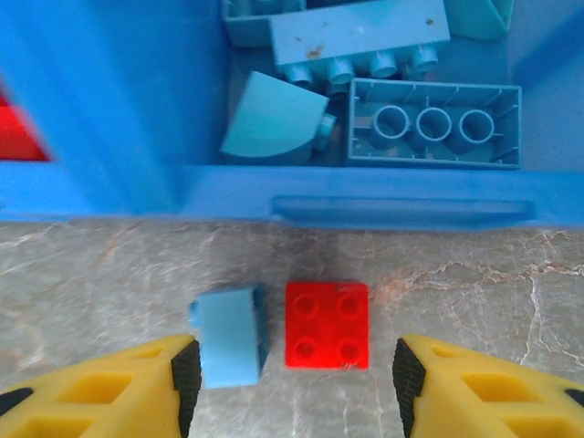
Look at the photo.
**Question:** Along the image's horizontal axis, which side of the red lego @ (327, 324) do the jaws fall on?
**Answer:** left

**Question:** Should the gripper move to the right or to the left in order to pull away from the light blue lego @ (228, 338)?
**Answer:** right

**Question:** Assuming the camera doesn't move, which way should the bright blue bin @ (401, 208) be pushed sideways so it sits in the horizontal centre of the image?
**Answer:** left

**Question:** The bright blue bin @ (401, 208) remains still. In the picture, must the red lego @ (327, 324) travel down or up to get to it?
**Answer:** up

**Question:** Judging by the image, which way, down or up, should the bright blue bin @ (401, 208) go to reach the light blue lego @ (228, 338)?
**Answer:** down

